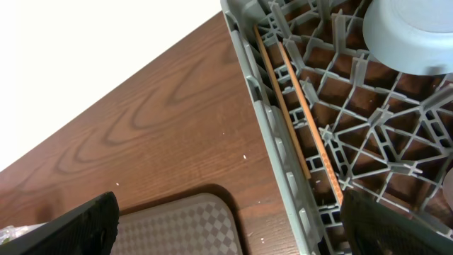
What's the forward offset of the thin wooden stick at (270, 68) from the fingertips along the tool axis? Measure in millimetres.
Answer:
The thin wooden stick at (270, 68) is 267 mm ahead.
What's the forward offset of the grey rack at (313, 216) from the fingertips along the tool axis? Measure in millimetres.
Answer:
The grey rack at (313, 216) is 123 mm ahead.
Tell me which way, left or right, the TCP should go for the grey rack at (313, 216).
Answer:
Right, that's it.
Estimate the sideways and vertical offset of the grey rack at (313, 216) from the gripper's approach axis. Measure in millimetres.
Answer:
To line the gripper up with the grey rack at (313, 216) in its own frame, it should move 101 mm to the right and 130 mm down.
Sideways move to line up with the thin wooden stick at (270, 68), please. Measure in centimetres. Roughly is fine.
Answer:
It comes to 6 cm to the right.
